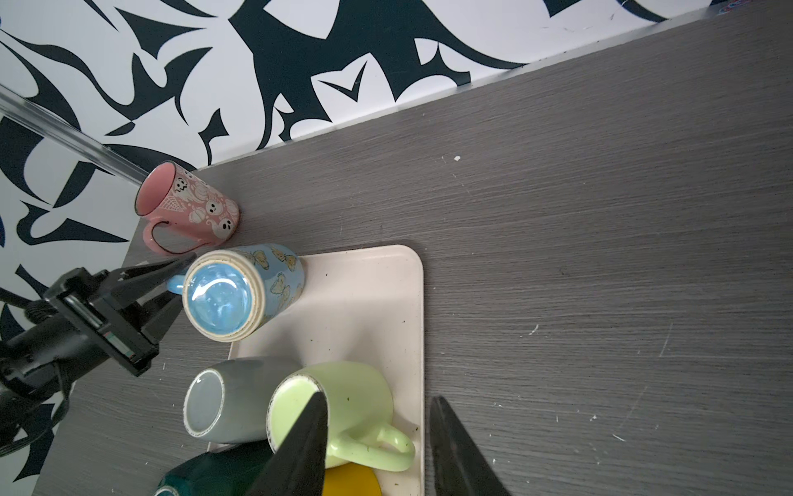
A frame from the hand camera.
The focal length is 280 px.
The horizontal offset in the image from the tool tip to the pink ghost-patterned ceramic mug at (188, 206) is 11.3 inches to the left.
The side offset from the fingertips to the pale blue butterfly-printed ceramic mug at (223, 292) works out to 6.1 inches to the left.
The side of the gripper that the lime-green ceramic mug at (356, 399) is on is the left.
The gap between the jaw tips and the grey ceramic mug at (232, 399) is about 8.6 inches.
Ignoring sideways offset, the pale blue butterfly-printed ceramic mug at (223, 292) is ahead of the fingertips along the approach axis by 6.3 inches.
